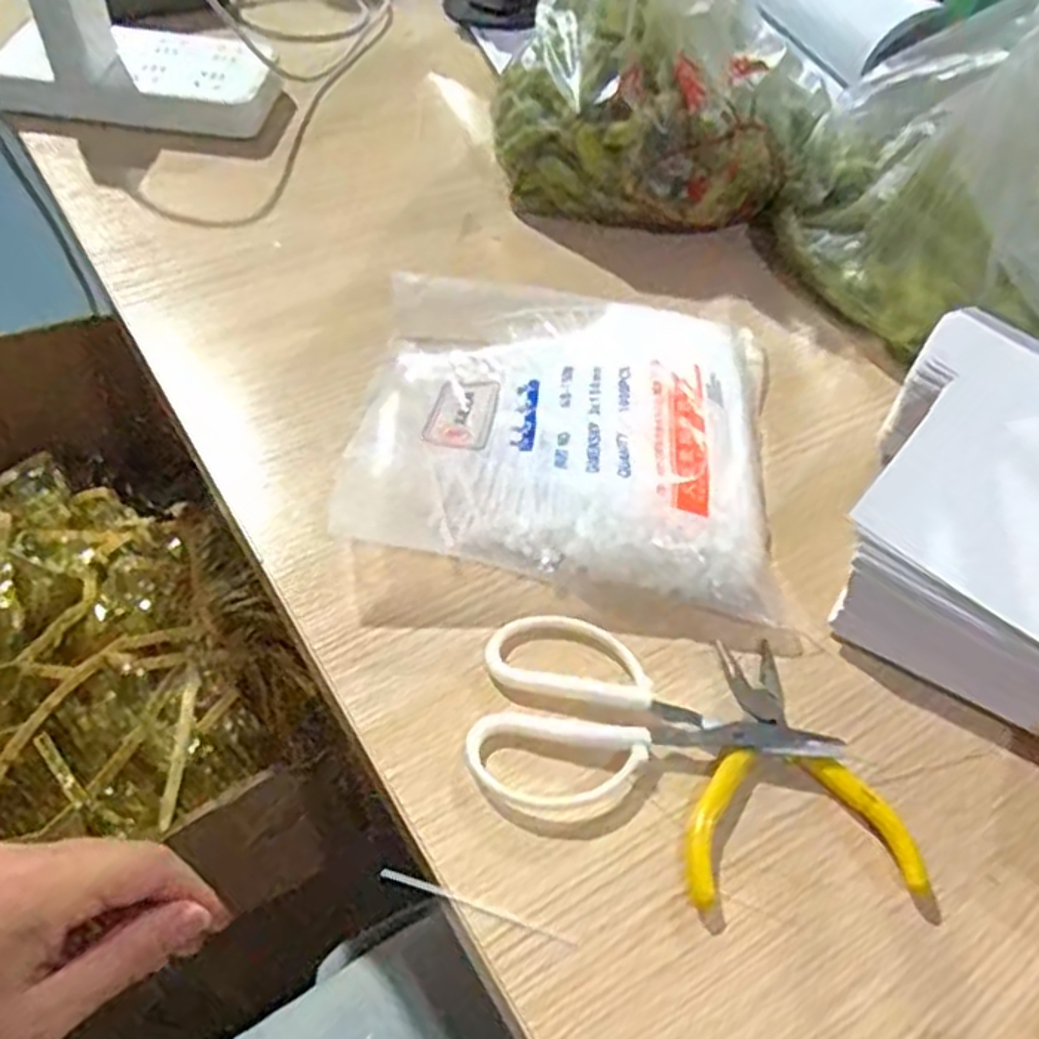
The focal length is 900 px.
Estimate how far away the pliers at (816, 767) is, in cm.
36.1
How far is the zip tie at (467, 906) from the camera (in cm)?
32.1
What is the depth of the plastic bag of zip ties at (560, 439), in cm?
45.4
